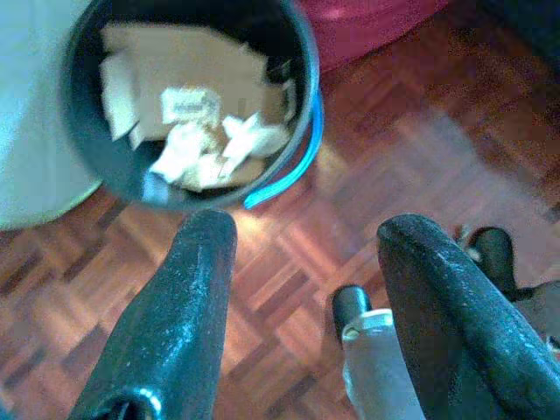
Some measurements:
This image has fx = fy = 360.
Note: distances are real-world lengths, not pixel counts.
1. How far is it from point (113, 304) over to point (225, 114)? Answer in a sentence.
distance from point (113, 304) to point (225, 114) is roughly 451 mm
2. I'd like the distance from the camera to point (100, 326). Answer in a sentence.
The distance from the camera to point (100, 326) is 694 mm.
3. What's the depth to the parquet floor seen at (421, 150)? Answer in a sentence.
The camera's distance to the parquet floor seen at (421, 150) comes out to 644 mm.
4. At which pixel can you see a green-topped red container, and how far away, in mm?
I'd need a view that shows the green-topped red container, and this one doesn't.
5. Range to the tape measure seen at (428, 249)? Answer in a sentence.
The camera can't see the tape measure from here.
